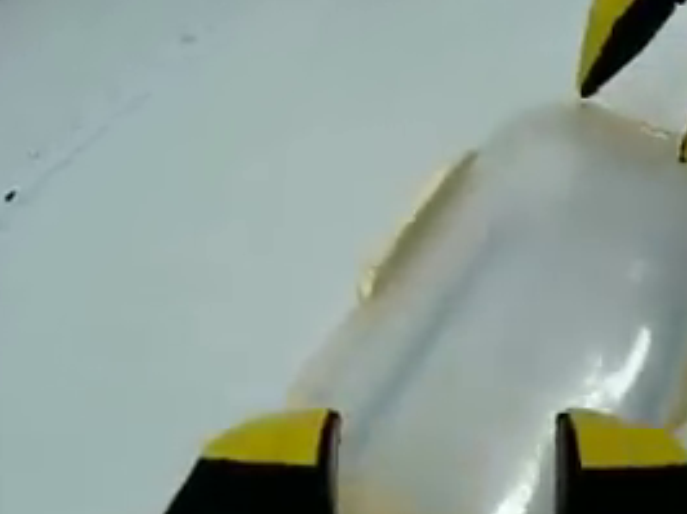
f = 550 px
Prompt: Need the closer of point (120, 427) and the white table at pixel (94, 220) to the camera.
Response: Point (120, 427).

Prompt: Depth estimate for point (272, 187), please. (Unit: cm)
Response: 31.7 cm.

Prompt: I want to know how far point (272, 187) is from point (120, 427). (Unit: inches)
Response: 6.3 in.

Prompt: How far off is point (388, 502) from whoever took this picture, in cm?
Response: 20.1 cm.

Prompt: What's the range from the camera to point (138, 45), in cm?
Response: 47.0 cm.

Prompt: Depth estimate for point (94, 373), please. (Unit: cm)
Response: 26.5 cm.

